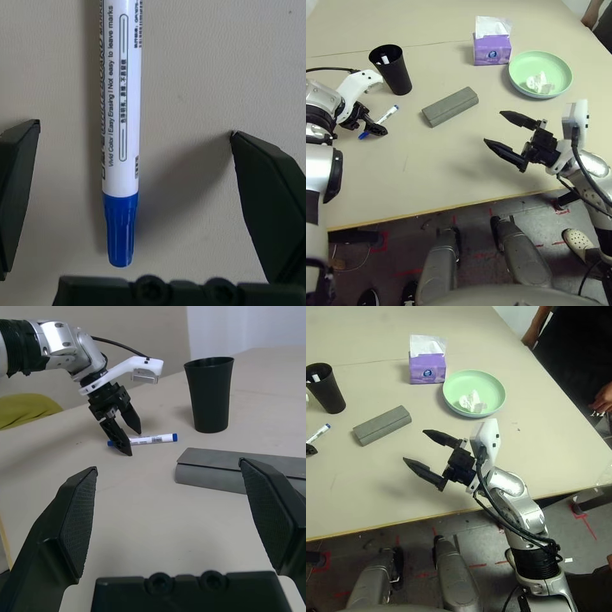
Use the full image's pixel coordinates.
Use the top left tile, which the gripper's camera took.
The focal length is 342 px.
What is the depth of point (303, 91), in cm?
12.7
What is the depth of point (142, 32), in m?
0.12
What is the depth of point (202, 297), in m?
0.06
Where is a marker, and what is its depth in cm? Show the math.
Location: (120, 84)
Edge pixels: (101, 89), (140, 89)
Apparent span = 140 - 101 = 39 px
Actual span ≈ 1.4 cm
Distance from the camera = focal length * actual span / apparent span = 342 * 1.4 / 39 = 12.3 cm
